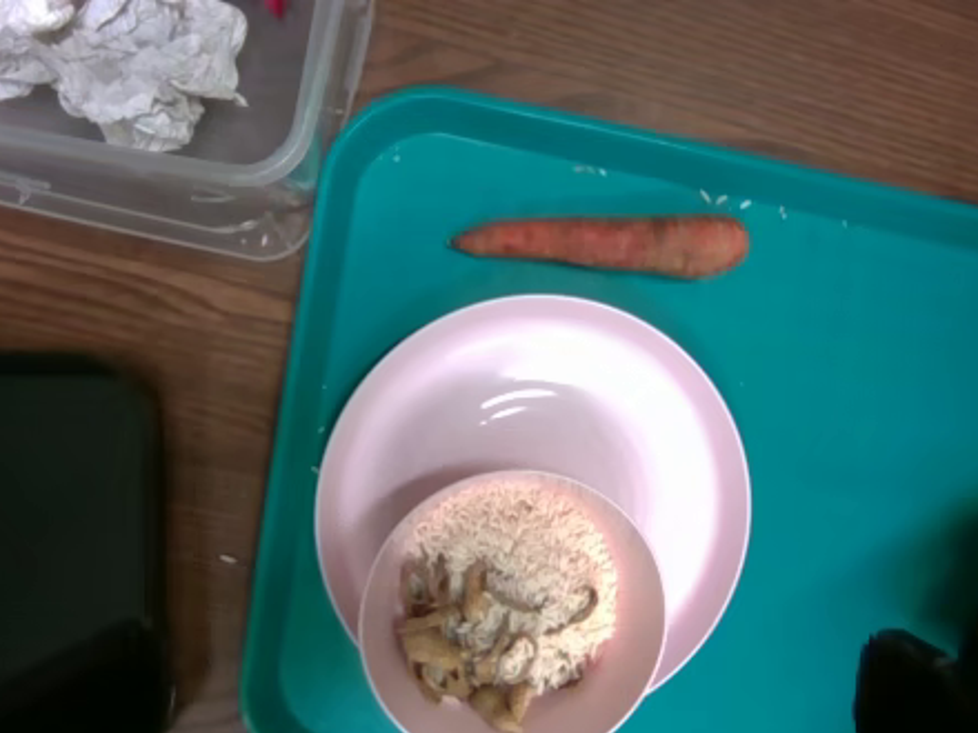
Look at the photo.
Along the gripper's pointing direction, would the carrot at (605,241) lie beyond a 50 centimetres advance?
No
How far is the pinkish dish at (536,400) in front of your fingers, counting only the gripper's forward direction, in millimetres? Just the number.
215
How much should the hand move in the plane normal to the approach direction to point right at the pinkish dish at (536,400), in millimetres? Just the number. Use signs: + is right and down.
(10, 67)
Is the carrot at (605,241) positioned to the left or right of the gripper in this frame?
right
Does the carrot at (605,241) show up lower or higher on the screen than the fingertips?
Higher
